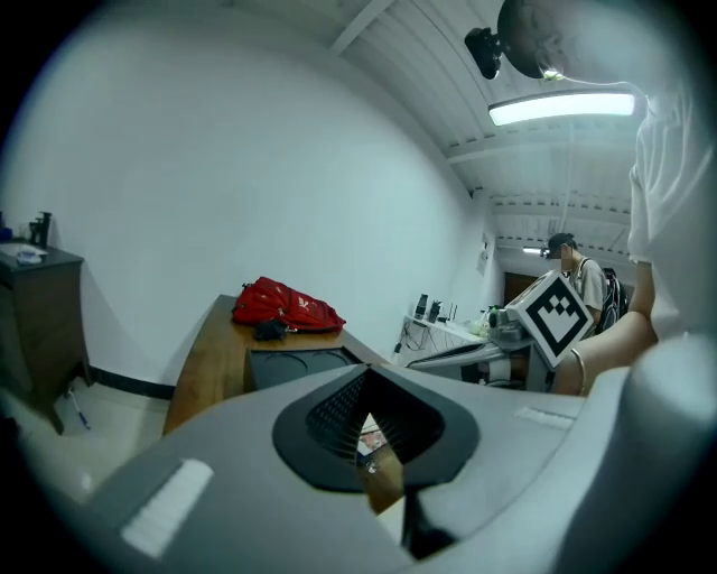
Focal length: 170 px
Operator: In three-dimensional space, how far apart are point column 425, row 253 and point column 327, row 255?
Robot: 3.6 feet
Operator: In three-dimensional space, how far apart are point column 411, row 344 and point column 345, row 249?
Robot: 4.0 feet
Operator: In three-dimensional space, how far apart are point column 494, row 185 and point column 473, row 362?
Robot: 10.4 feet
Operator: Let me know the depth of point column 494, row 185.
Robot: 6.5 feet
Operator: Is point column 425, row 253 more than 4 feet from where the picture was taken?
Robot: yes
